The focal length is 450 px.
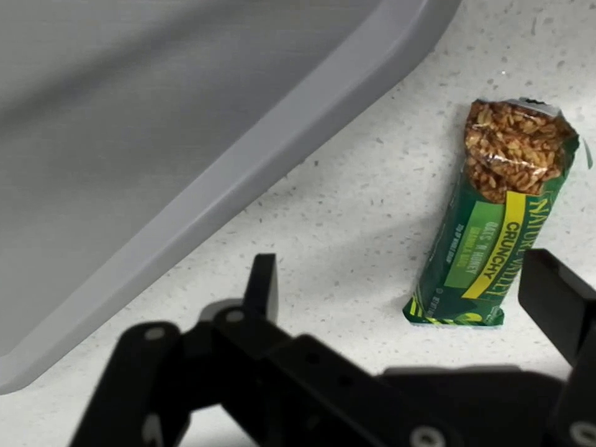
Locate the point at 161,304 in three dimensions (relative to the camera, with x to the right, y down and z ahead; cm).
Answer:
(-8.2, 4.9, 27.6)

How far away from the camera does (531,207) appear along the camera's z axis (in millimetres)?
188

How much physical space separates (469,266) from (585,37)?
0.10 meters

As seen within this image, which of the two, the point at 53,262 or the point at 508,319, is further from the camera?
the point at 508,319

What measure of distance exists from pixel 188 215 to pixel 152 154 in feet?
0.10

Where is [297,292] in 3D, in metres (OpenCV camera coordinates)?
(0.000, 0.040, 0.265)

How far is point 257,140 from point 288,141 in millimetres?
17

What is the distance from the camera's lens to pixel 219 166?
0.20 meters

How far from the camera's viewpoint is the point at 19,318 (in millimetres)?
282

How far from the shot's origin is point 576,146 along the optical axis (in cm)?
17.7

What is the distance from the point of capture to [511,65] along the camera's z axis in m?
0.17

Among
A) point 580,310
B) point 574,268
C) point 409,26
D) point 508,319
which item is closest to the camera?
point 580,310

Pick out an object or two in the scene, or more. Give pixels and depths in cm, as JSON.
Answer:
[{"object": "green-and-yellow wrapped granola bar", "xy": [489, 224], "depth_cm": 19.7}]

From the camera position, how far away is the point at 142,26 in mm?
168

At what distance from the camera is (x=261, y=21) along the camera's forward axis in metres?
0.17

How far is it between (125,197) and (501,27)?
0.582 ft

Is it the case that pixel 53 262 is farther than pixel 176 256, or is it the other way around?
pixel 53 262

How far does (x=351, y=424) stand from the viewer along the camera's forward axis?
73mm
